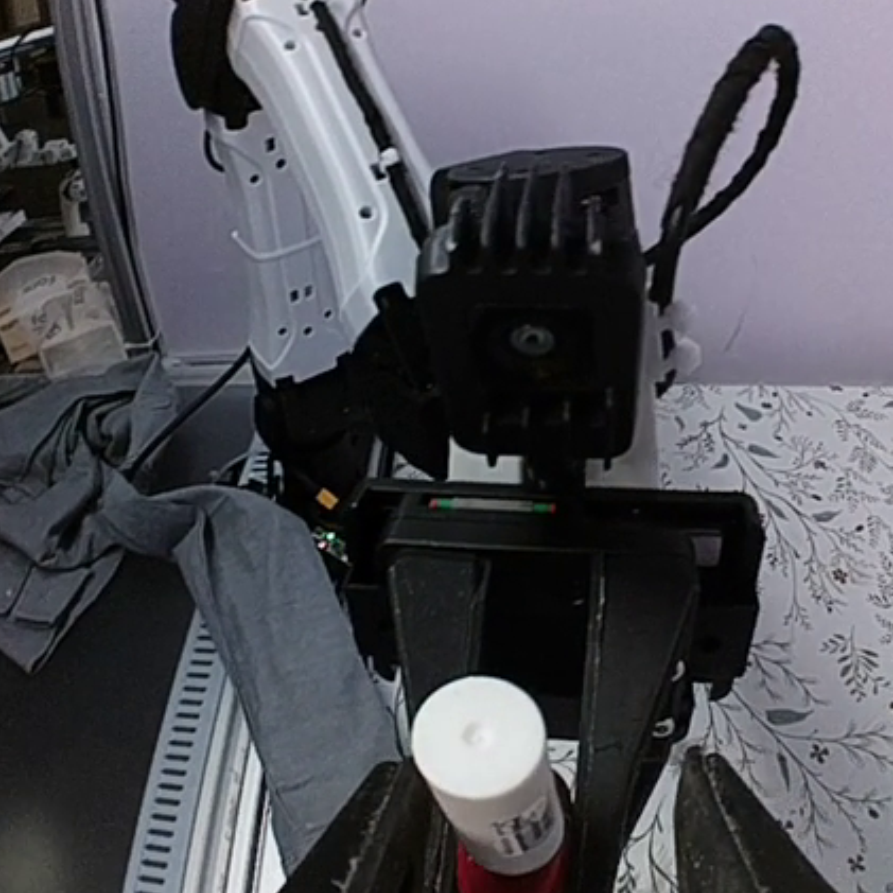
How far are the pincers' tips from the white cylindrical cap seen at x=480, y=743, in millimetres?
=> 28
